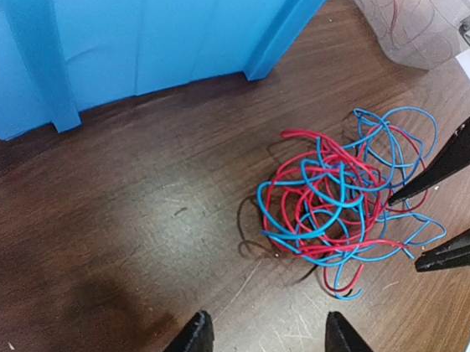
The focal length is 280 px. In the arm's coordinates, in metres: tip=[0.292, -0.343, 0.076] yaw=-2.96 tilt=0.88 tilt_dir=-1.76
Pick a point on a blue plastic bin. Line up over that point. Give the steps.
Blue plastic bin: at (85, 38)
Where the gripper would land: (222, 310)
Offset right in the image: about -0.090 m
Offset up in the image: about 0.106 m
Image right, in the arm's axes = (cos(yaw), sin(yaw)) = (cos(-2.96), sin(-2.96)) = (-0.984, -0.181)
Image up, in the arm's axes = (-sin(yaw), cos(yaw)) = (0.181, -0.984)
Move = offset right * image right + offset up * image up = -0.090 * (-0.984, -0.181) + 0.106 * (0.181, -0.984) = (0.108, -0.088) m
Goal = tip + move = (0.292, -0.343) + (0.108, -0.088) = (0.400, -0.431) m
Length of the move = sqrt(0.108^2 + (-0.088)^2) = 0.139 m
Lined up before the move (within 0.02 m)? 0.139 >= 0.02, so no
